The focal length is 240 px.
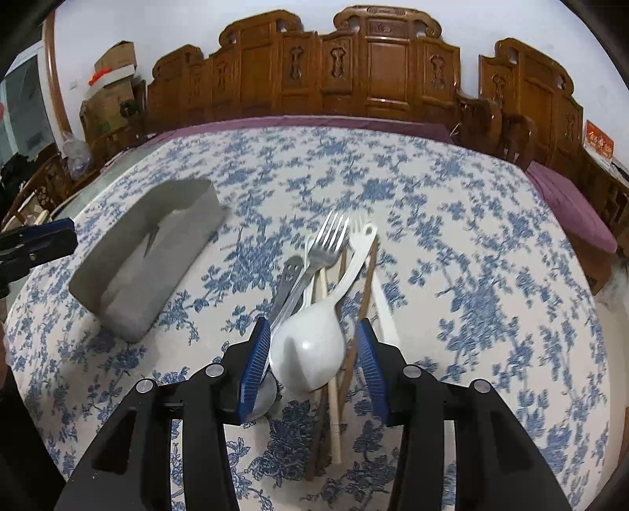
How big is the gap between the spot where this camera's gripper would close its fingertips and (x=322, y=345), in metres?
0.031

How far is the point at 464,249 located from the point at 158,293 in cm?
32.7

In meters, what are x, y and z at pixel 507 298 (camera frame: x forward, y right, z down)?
(0.187, 0.199, 0.034)

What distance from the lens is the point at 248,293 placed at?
0.712ft

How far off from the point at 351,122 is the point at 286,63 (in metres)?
0.537

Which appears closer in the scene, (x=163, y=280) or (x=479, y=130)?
(x=163, y=280)

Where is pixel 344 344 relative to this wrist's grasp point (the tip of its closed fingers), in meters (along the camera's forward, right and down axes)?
(0.031, 0.020, 0.018)

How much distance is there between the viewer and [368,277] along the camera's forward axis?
21.6 centimetres

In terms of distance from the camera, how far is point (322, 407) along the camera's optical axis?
14.7 cm

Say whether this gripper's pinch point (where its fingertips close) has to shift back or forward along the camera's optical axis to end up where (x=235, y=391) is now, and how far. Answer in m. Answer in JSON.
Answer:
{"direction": "back", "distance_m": 0.060}

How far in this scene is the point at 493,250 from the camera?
0.230 meters

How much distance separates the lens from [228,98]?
1.128m

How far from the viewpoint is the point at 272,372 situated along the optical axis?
0.163 meters

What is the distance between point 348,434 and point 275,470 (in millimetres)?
56

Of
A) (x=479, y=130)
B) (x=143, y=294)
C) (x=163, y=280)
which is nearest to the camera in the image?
(x=143, y=294)

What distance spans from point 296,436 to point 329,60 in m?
1.350

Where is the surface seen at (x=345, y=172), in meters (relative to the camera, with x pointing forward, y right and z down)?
(0.360, 0.051, -0.146)

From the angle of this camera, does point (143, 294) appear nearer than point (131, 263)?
Yes

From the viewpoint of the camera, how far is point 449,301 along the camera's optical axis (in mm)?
195

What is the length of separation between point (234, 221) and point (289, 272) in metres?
0.117

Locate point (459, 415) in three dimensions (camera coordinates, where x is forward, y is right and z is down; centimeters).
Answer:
(6.0, 5.0, 5.1)

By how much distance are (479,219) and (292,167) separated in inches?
11.94

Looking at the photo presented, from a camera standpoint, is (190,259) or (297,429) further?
(190,259)

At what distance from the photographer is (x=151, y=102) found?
125.6cm

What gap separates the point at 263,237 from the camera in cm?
26.8

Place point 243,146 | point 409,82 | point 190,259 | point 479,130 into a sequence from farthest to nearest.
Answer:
point 409,82 > point 479,130 > point 243,146 > point 190,259

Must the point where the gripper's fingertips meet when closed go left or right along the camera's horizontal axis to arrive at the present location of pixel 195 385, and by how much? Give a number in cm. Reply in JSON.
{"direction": "left", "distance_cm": 4.0}
